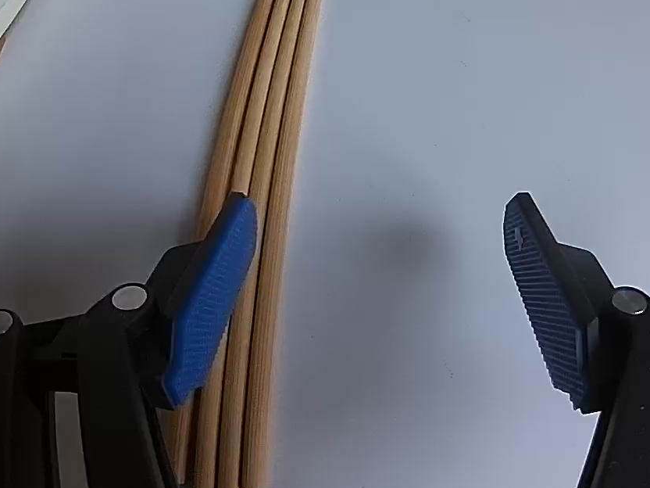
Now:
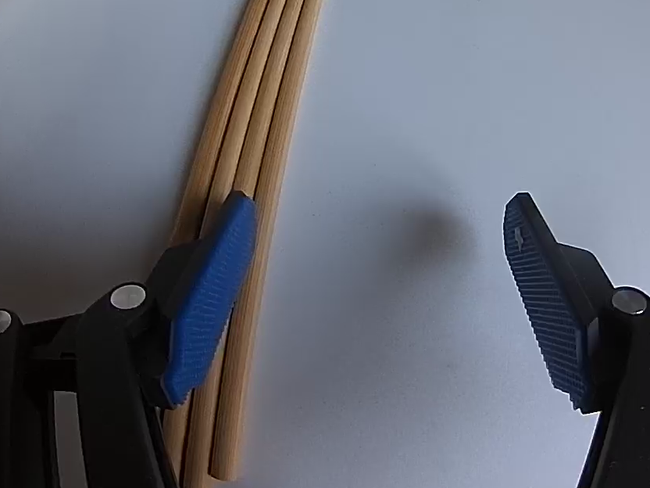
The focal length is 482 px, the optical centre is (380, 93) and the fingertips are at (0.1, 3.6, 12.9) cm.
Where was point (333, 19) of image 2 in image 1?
[329, 45]
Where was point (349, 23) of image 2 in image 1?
[344, 49]
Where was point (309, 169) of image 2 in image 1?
[316, 189]
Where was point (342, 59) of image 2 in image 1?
[339, 83]
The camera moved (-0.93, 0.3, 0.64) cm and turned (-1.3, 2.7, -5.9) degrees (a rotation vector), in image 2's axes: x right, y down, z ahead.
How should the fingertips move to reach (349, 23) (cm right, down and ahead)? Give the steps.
Match in image 1: (344, 49)
Lens distortion: small
With the camera's turn undone = (344, 49) rotated by (1.3, -2.7, 5.9) degrees = (326, 33)
Shift in x = 326 − 349 = -23 px
Pixels from centre = 326 − 380 = -54 px
Depth = (focal length × move right − pixels from centre × move ahead) ÷ shift = (482 × (-0.93) − (-54) × 0.64) ÷ (-23) = (-448.26 − (-34.56)) ÷ (-23) = -413.7 ÷ (-23) = 18.0 cm
Right of the camera = (x − centre x) × depth ÷ focal length = (349 − 380) × 18.0 ÷ 482 = -1.2 cm
Down from the camera = (y − centre y) × depth ÷ focal length = (23 − 93) × 18.0 ÷ 482 = -2.6 cm
From the fingertips = (right, down, depth) − fingertips = (-1.2, -2.6, 18.0) − (0.1, 3.6, 12.9) = (-1.3, -6.2, 5.1) cm
Between the fingers? no
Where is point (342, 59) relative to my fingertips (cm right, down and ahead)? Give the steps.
Match in image 1: (339, 83)
Lens distortion: small
With the camera's turn undone = (339, 83) rotated by (1.3, -2.7, 5.9) degrees = (318, 67)
Shift in x = 318 − 342 = -24 px
Pixels from centre = 318 − 380 = -62 px
Depth = (focal length × move right − pixels from centre × move ahead) ÷ shift = (482 × (-0.93) − (-62) × 0.64) ÷ (-24) = (-448.26 − (-39.68)) ÷ (-24) = -408.58 ÷ (-24) = 17.0 cm
Right of the camera = (x − centre x) × depth ÷ focal length = (342 − 380) × 17.0 ÷ 482 = -1.3 cm
Down from the camera = (y − centre y) × depth ÷ focal length = (59 − 93) × 17.0 ÷ 482 = -1.2 cm
From the fingertips = (right, down, depth) − fingertips = (-1.3, -1.2, 17.0) − (0.1, 3.6, 12.9) = (-1.4, -4.8, 4.1) cm
Between the fingers? no
